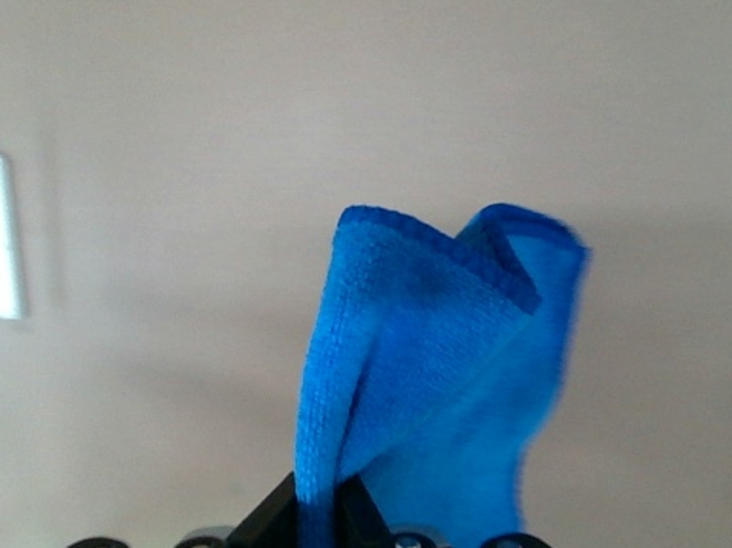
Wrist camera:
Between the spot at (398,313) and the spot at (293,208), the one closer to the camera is the spot at (398,313).
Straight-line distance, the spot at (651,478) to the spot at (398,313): 0.319 meters.
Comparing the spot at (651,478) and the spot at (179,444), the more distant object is the spot at (179,444).
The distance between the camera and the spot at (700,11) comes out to 0.331 meters.
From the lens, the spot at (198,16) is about 0.554 meters away.
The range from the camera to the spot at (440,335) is 0.146 meters.
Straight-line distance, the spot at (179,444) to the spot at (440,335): 0.595 meters.
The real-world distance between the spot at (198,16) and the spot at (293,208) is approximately 0.209 meters.
